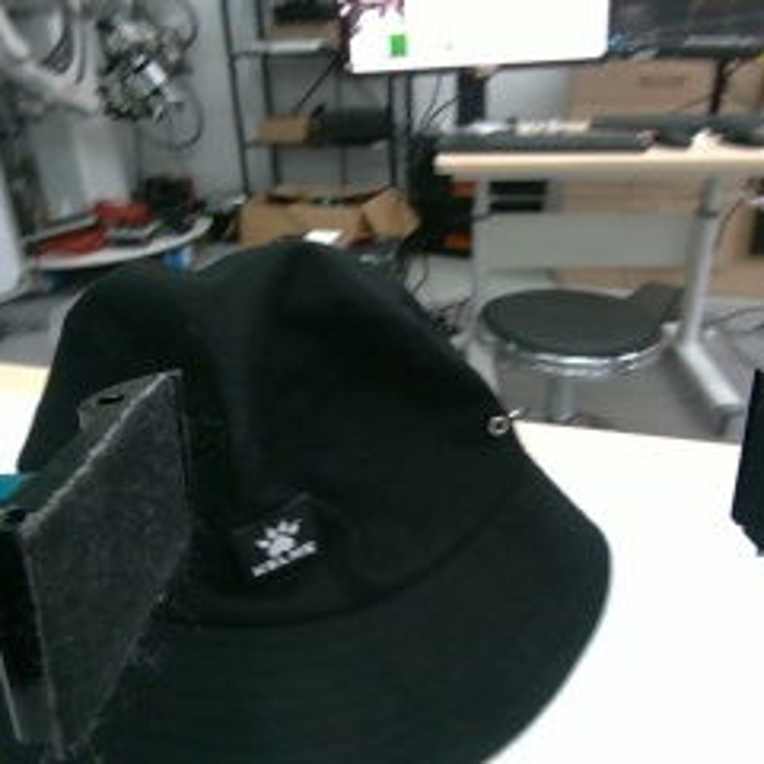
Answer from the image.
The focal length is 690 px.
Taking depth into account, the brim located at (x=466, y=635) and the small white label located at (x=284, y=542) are 8.1 centimeters apart.
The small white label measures 2.8 centimeters across.
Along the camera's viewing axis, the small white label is 25.3 centimeters out.
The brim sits 27.1 centimeters from the camera.
